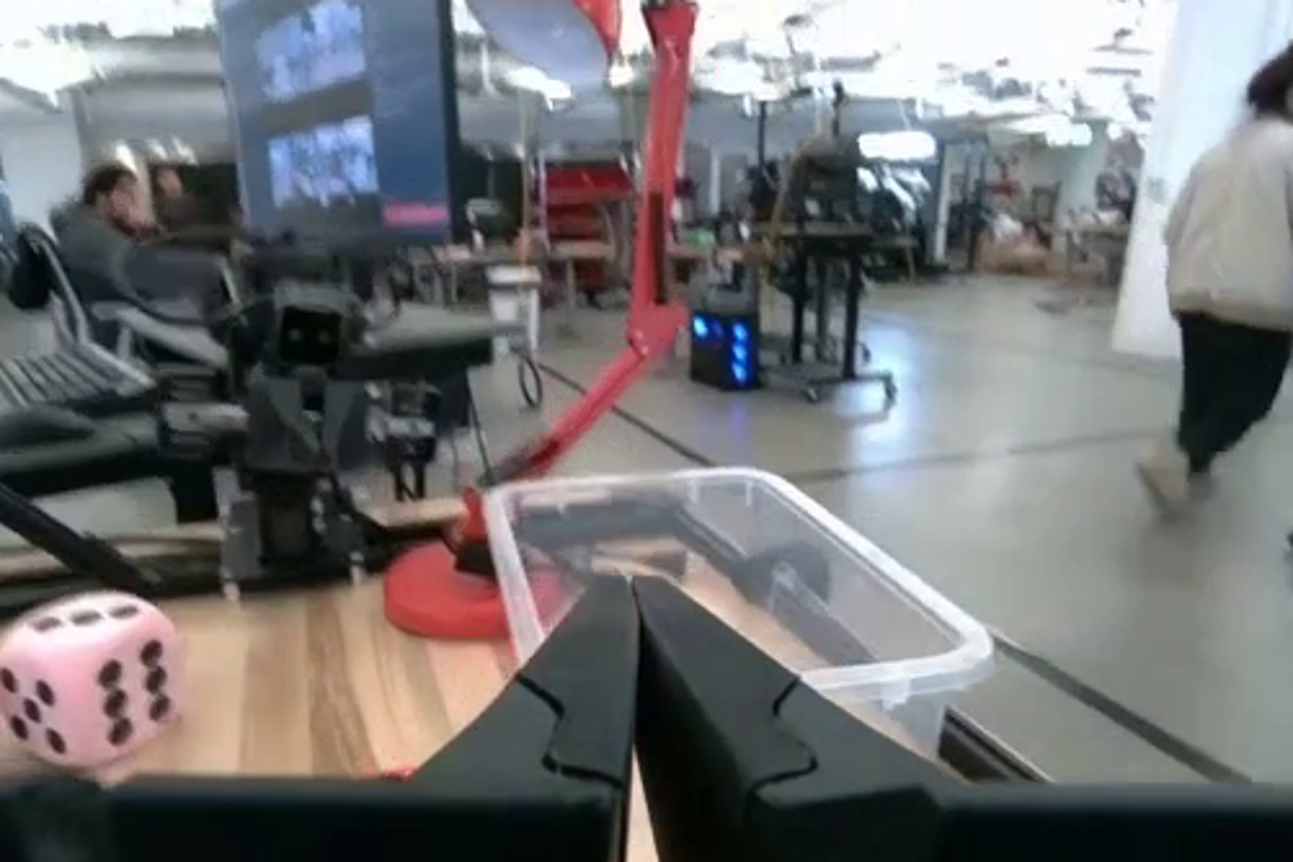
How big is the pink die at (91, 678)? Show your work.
Real span ≈ 10.4 cm
Edges: (65, 599), (117, 755)
Span in pixels = √((117 - 65)² + (755 - 599)²) = 164 px
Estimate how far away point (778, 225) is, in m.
4.565
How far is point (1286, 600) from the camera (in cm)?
245.3
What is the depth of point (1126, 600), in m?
2.477
